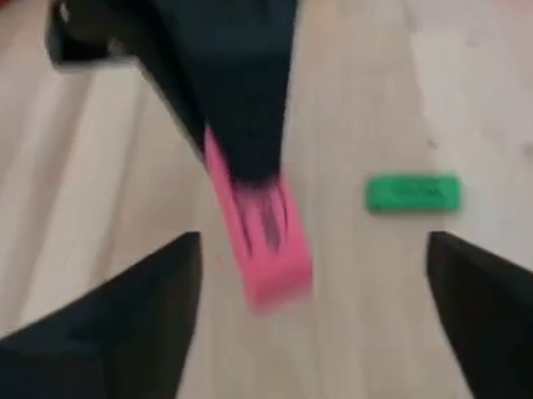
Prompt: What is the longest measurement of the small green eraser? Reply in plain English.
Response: 4.8 centimetres or so.

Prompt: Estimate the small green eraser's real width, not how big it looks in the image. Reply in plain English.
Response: 2.1 centimetres, roughly.

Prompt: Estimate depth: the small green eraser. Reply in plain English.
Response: I'd estimate 24.5 centimetres.

